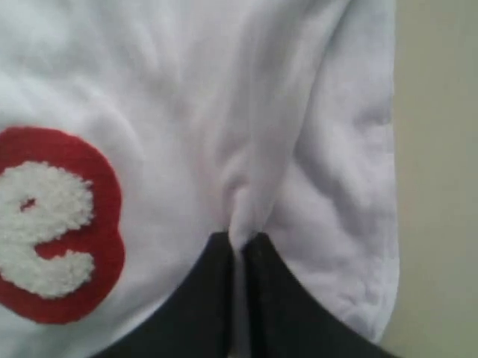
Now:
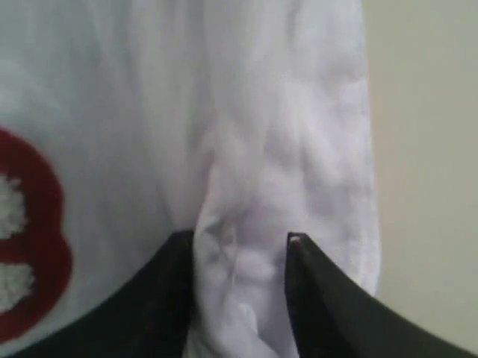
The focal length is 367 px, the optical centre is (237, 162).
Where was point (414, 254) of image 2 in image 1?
[441, 283]
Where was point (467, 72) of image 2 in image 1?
out of view
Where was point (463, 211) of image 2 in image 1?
out of view
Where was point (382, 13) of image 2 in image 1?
[411, 85]
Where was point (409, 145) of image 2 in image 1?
[436, 191]
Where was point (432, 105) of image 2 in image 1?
[455, 158]
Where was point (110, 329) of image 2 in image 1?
on the gripper
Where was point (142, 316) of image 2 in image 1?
on the gripper
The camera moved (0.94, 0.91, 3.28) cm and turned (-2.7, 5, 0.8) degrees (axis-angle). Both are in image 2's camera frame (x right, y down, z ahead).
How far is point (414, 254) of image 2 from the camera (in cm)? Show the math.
Match in image 1: (441, 283)
Lens distortion: small
With the camera's turn undone = (441, 283) rotated by (2.7, -5, -0.8) degrees = (400, 257)
Parallax in x = 400 - 414 = -14 px
Pixels from centre = 400 - 237 = 163 px
Depth = (focal length × move right - pixels from centre × move ahead) / parallax = (367 × 0.94 - 163 × 3.28) / (-14) = (344.98 - 534.64) / (-14) = -189.66 / (-14) = 13.5 cm
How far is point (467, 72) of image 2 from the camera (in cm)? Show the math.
Match in image 1: out of view, so can't triangulate
Depth ≈ 12.3 cm
